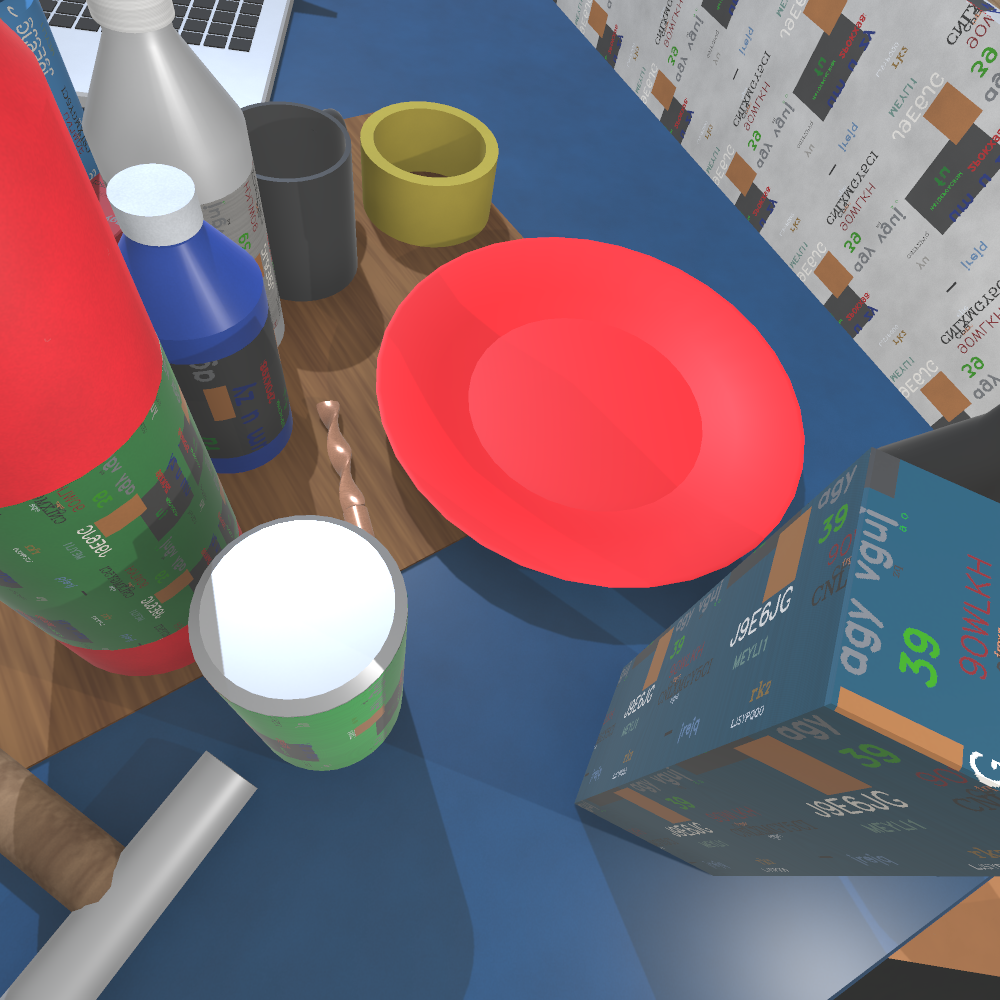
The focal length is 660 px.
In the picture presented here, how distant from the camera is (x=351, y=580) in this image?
0.208 meters

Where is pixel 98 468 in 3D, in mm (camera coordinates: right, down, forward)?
(-108, -9, 178)

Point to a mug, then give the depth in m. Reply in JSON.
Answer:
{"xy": [305, 204], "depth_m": 0.364}

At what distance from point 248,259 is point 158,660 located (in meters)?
0.178

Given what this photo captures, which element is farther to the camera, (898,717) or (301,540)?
(301,540)

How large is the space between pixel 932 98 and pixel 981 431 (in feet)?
1.582

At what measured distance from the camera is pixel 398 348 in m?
0.386

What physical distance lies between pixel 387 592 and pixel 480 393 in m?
0.216

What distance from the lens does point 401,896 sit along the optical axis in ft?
0.893

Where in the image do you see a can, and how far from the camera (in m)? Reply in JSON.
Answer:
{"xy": [305, 637], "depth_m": 0.197}

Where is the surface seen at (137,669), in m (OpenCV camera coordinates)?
(-0.159, 0.074, 0.288)

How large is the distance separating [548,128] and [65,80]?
14.03 inches

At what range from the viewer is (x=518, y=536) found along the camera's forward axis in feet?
1.115

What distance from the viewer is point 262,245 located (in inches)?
13.50

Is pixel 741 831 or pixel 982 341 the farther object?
pixel 982 341

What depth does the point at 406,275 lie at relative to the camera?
0.447 meters

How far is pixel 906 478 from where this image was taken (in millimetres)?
157

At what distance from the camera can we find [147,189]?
242 mm

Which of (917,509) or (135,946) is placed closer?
(917,509)
